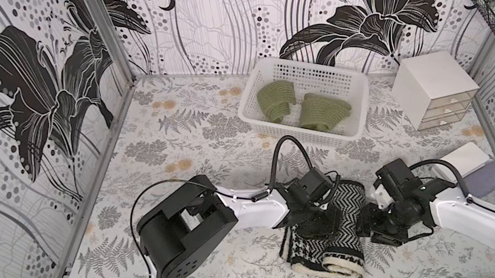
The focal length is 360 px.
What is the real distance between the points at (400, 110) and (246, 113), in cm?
48.5
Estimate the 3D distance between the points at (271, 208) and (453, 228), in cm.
30.3
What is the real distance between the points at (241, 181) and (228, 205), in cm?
46.8
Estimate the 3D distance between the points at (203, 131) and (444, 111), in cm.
71.2
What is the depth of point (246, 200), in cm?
55.5
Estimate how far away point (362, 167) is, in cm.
100.7
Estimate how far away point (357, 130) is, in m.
0.97
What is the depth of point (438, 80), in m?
1.03
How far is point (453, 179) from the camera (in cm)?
93.3
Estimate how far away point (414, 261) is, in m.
0.84
